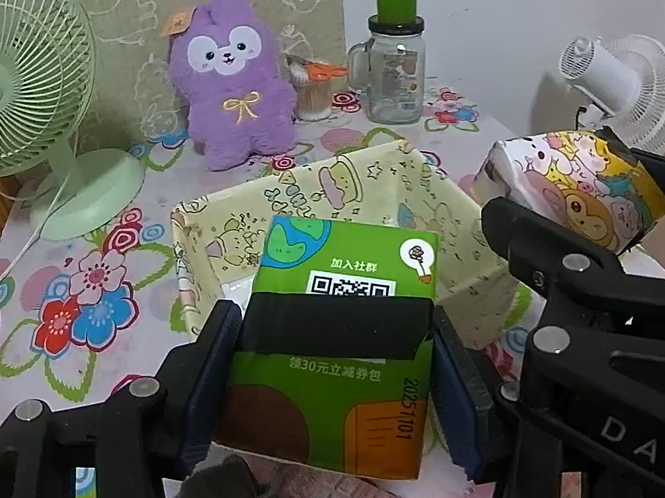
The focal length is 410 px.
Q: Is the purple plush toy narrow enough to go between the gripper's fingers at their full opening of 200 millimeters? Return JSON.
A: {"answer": true}
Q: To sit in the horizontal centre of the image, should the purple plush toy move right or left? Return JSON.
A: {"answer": "right"}
